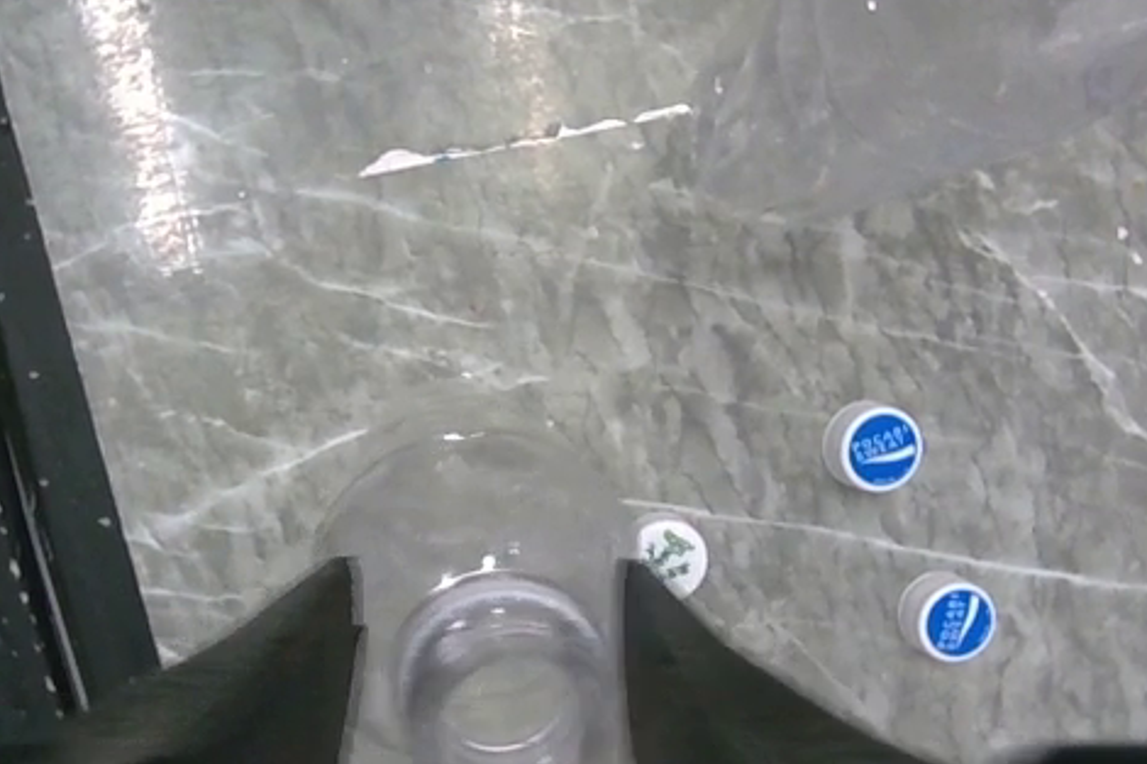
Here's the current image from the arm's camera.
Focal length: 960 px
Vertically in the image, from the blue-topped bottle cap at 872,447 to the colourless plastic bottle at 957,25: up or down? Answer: up
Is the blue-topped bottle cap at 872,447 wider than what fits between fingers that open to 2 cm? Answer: yes
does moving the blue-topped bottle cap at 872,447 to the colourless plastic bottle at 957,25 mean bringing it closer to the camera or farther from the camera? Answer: closer
